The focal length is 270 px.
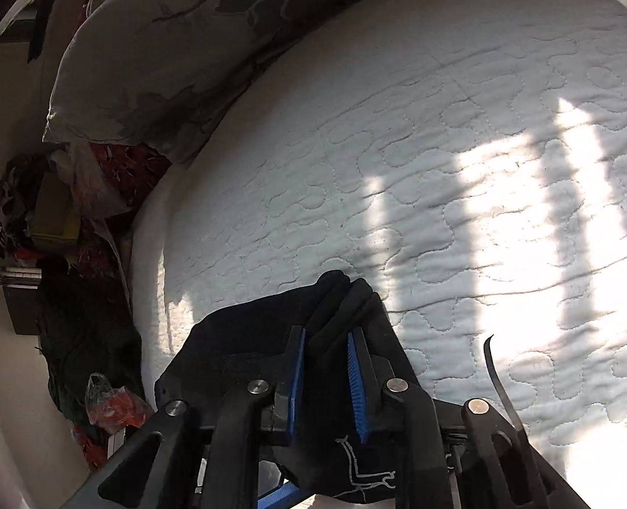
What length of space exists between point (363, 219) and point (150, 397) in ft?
2.214

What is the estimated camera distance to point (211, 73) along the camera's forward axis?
24.7 cm

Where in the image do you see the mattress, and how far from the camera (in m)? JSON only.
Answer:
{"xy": [449, 181], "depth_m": 0.114}

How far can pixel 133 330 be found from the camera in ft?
1.905

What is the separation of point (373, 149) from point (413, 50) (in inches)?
3.14

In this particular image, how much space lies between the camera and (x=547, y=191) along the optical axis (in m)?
0.084

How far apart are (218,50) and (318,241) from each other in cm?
23.6

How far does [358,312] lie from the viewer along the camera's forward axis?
132 mm

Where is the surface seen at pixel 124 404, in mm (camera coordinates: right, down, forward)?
(-476, 364, 474)

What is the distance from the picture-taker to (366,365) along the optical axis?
8.9 centimetres

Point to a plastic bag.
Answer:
[110,406]

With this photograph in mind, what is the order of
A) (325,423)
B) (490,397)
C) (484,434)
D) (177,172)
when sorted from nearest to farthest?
(484,434), (490,397), (325,423), (177,172)

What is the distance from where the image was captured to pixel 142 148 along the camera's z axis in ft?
1.475

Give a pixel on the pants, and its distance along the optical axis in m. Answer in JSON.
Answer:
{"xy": [238, 336], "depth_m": 0.194}

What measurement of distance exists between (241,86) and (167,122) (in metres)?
0.121

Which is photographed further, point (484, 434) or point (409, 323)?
point (409, 323)

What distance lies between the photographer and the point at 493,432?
0.049m

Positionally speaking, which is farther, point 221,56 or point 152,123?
point 152,123

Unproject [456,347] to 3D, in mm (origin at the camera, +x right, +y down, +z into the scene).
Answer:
(68, 44, 111)

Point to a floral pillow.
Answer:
(175, 49)

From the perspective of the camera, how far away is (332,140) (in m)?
0.168
